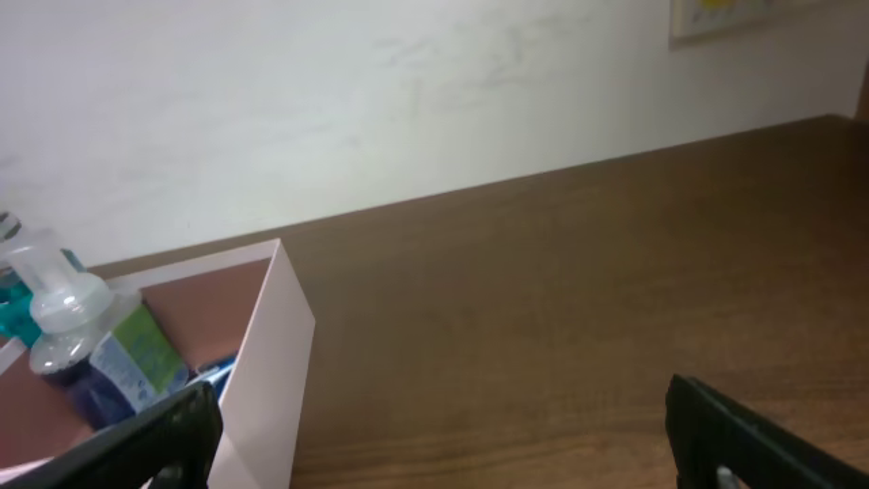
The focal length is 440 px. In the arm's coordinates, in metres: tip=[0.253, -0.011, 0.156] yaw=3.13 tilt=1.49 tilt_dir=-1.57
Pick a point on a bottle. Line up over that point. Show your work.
Bottle: at (103, 355)
Where the gripper would land: below the image
Offset right in the image ≈ -0.239 m
Offset up in the image ≈ 0.149 m
Image right, in the arm's axes = (cos(yaw), sin(yaw)) = (cos(3.13), sin(3.13)) = (-1.000, 0.012)
Image up, in the arm's axes = (-sin(yaw), cos(yaw)) = (-0.012, -1.000)
Move = offset right × image right + offset up × image up = -0.239 × (-1.000, 0.012) + 0.149 × (-0.012, -1.000) = (0.237, -0.152) m
New position = tip + move = (0.253, -0.011) + (0.237, -0.152) = (0.490, -0.163) m
Distance to move = √(0.237² + (-0.152)²) = 0.282 m
Lined up to begin with (within 0.02 m)? 0.282 ≥ 0.02, so no
